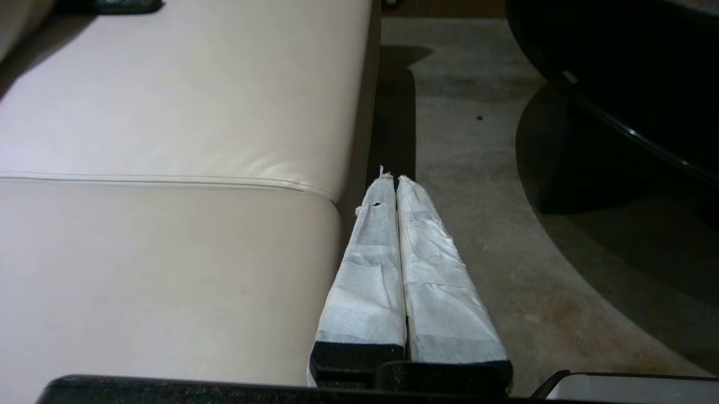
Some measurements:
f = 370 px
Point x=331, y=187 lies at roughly 41.6 centimetres from the camera.
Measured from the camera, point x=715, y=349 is 68.5 centimetres away.
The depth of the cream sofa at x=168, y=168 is 43.1 centimetres.
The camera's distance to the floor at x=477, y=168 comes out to 97.9 centimetres.
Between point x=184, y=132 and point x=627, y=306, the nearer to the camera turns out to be point x=184, y=132.
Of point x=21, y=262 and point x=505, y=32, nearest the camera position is point x=21, y=262.
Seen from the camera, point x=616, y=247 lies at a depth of 81.9 centimetres.
